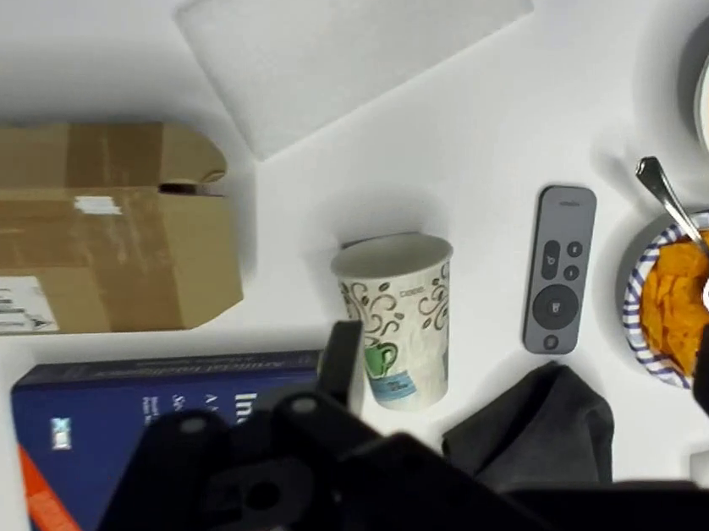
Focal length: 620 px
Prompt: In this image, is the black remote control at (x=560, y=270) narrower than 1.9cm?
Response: No

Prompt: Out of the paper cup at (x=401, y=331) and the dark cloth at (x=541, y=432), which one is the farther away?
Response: I think the dark cloth.

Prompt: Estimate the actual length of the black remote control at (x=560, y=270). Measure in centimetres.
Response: Around 14.0cm long.

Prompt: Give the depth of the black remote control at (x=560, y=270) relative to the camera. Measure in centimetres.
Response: Roughly 50.5cm.

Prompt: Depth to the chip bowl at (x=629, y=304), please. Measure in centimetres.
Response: The camera is 48.9cm from the chip bowl at (x=629, y=304).

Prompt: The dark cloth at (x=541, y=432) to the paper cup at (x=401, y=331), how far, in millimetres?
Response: The distance is about 156mm.

